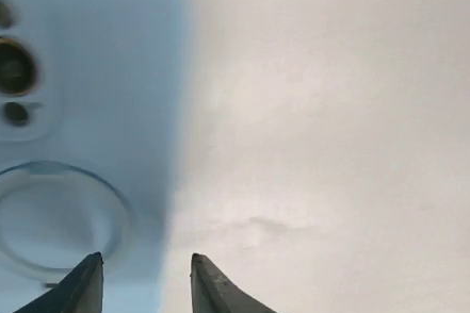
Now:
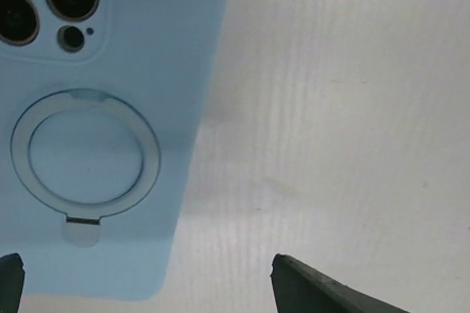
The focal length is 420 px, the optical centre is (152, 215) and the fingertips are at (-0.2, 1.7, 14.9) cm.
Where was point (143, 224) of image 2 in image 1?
[125, 280]
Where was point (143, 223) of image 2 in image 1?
[124, 279]
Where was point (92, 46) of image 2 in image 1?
[40, 120]
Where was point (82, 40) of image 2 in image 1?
[28, 116]
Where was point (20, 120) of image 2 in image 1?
out of view
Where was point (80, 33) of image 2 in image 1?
[25, 108]
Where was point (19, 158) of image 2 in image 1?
out of view
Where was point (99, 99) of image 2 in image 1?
[58, 171]
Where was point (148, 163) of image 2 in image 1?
[120, 224]
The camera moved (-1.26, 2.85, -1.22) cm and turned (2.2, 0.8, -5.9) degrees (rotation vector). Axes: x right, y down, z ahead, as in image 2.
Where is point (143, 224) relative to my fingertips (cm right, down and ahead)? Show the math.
Match in image 1: (125, 280)
Lens distortion: small
Corrected for the turn = (125, 280) rotated by (-2.2, -0.8, 5.9) degrees = (111, 293)
Parallax in y = 293 - 224 = 69 px
Pixels from centre = 293 - 215 = 78 px
Depth = (focal length * move down - pixels from centre * move ahead) / parallax = (420 * 2.85 - 78 * (-1.22)) / 69 = (1197 - (-95.16)) / 69 = 1292.16 / 69 = 18.7 cm
Right of the camera = (x - centre x) * depth / focal length = (143 - 152) * 18.7 / 420 = -0.4 cm
Down from the camera = (y - centre y) * depth / focal length = (224 - 215) * 18.7 / 420 = 0.4 cm
From the fingertips = (right, down, depth) - fingertips = (-0.4, 0.4, 18.7) - (-0.2, 1.7, 14.9) = (-0.2, -1.3, 3.8) cm
Would the fingertips close on that exact spot? no
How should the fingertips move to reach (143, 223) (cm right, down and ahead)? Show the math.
Match in image 1: (124, 279)
Lens distortion: small
Corrected for the turn = (124, 279) rotated by (-2.2, -0.8, 5.9) degrees = (111, 292)
Parallax in y = 292 - 223 = 69 px
Pixels from centre = 292 - 215 = 77 px
Depth = (focal length * move down - pixels from centre * move ahead) / parallax = (420 * 2.85 - 77 * (-1.22)) / 69 = (1197 - (-93.94)) / 69 = 1290.94 / 69 = 18.7 cm
Right of the camera = (x - centre x) * depth / focal length = (143 - 152) * 18.7 / 420 = -0.4 cm
Down from the camera = (y - centre y) * depth / focal length = (223 - 215) * 18.7 / 420 = 0.4 cm
From the fingertips = (right, down, depth) - fingertips = (-0.4, 0.4, 18.7) - (-0.2, 1.7, 14.9) = (-0.2, -1.3, 3.8) cm
Would the fingertips close on that exact spot? no
